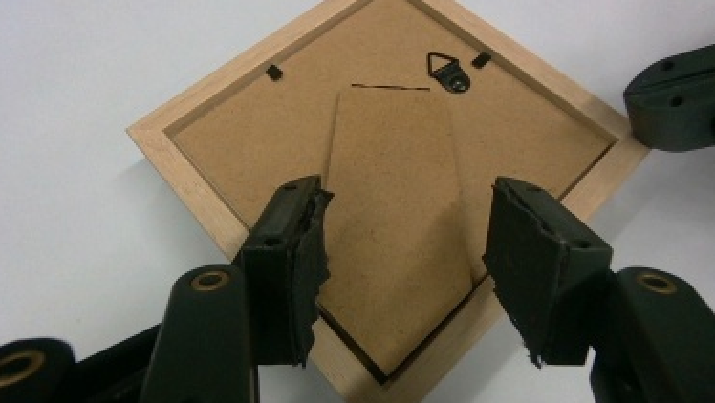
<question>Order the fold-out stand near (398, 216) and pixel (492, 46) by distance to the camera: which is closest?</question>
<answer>fold-out stand near (398, 216)</answer>
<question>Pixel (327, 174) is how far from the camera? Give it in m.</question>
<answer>0.128</answer>
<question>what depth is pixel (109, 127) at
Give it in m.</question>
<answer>0.175</answer>
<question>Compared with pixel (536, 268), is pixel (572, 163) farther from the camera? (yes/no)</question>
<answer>Yes.</answer>
